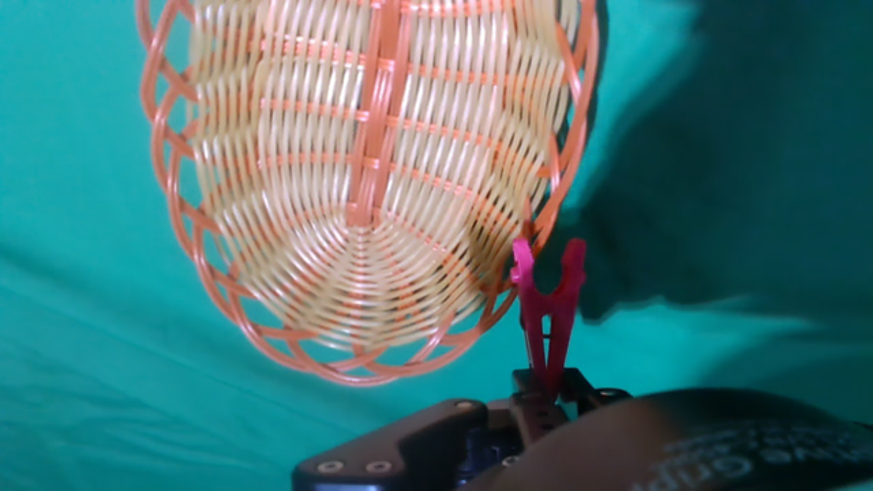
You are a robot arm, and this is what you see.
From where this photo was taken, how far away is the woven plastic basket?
251 millimetres.
